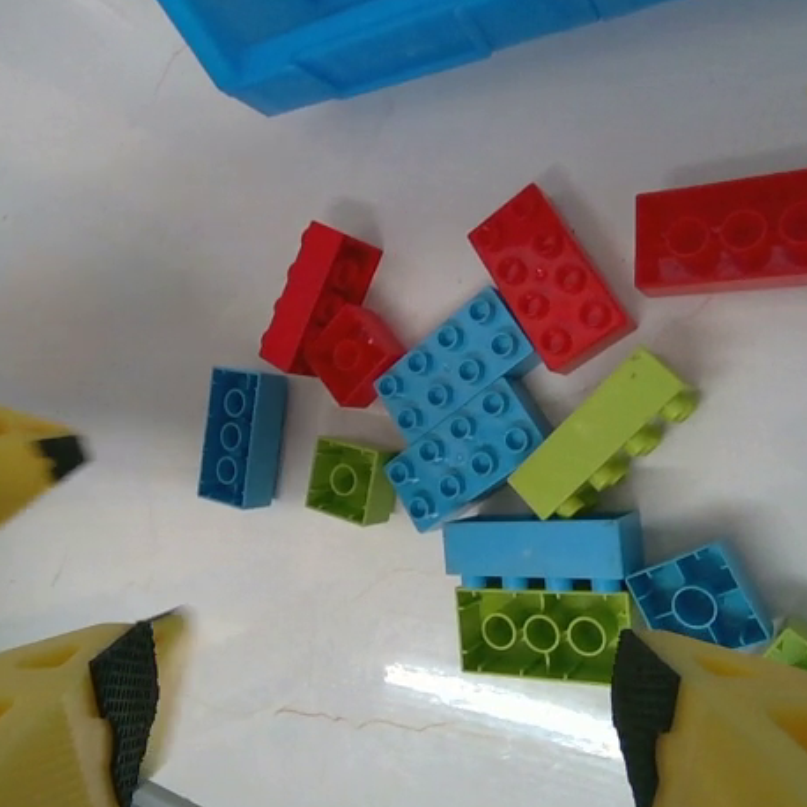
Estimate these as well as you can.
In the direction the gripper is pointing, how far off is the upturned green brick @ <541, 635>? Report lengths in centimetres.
About 11.5 cm, forward only.

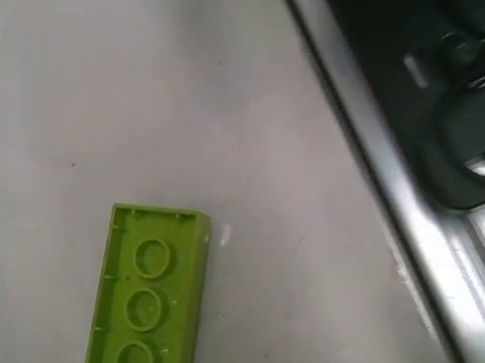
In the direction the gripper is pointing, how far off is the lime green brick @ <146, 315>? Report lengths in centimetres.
About 5.9 cm, forward only.

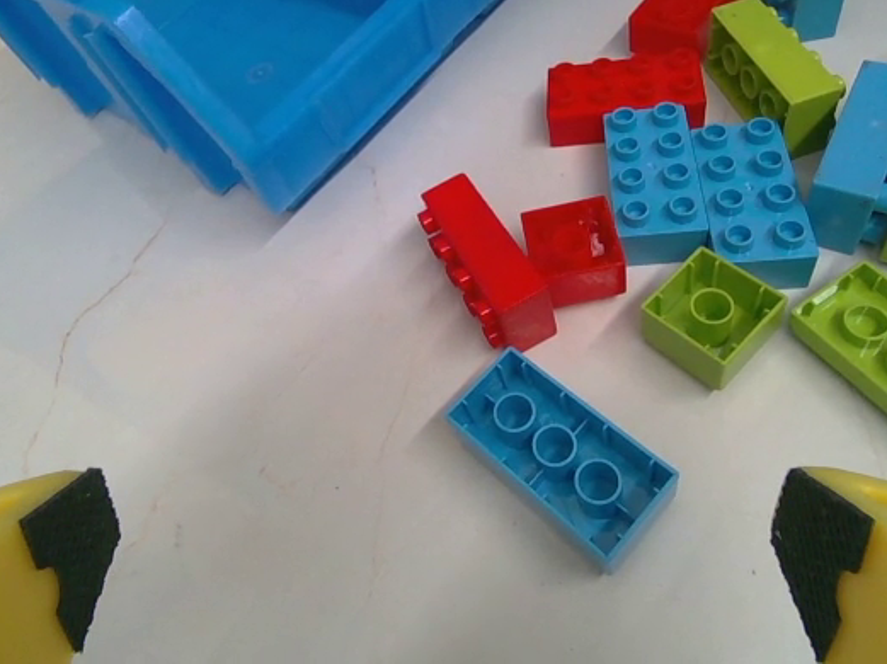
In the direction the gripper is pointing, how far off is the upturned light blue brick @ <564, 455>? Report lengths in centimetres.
About 8.5 cm, forward only.

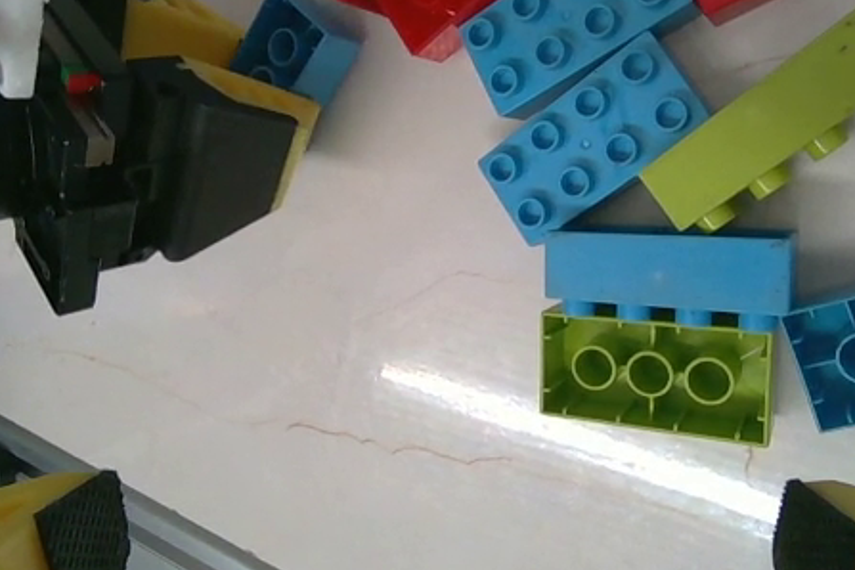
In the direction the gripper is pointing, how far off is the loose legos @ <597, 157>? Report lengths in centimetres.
About 13.4 cm, forward only.

